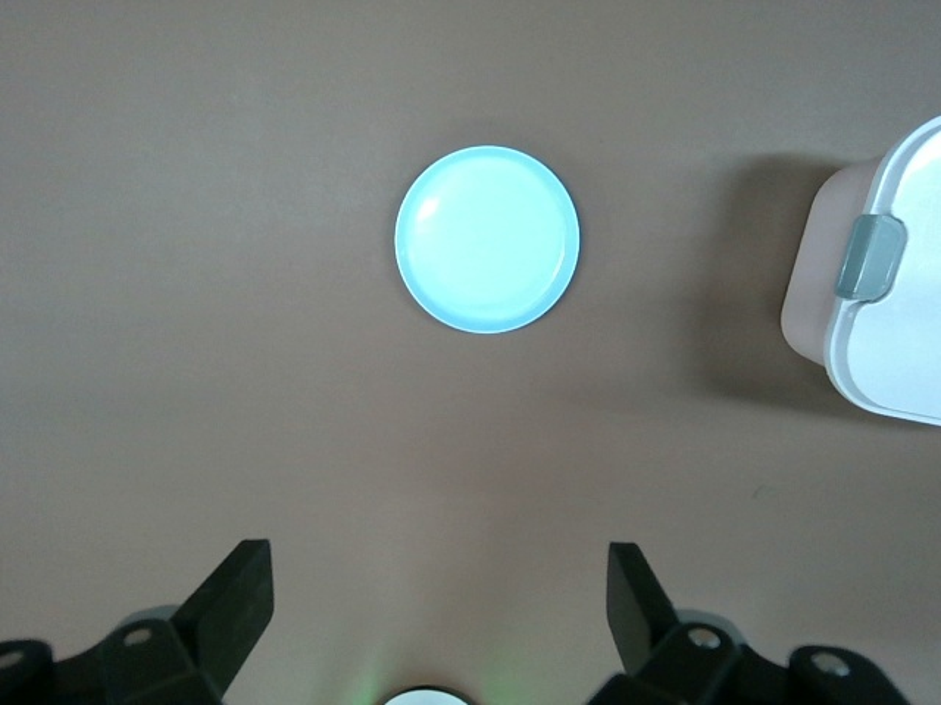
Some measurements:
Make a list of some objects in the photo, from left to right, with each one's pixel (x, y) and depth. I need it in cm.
- light blue round lid: [487, 237]; 58.2 cm
- white plastic food container: [863, 298]; 43.7 cm

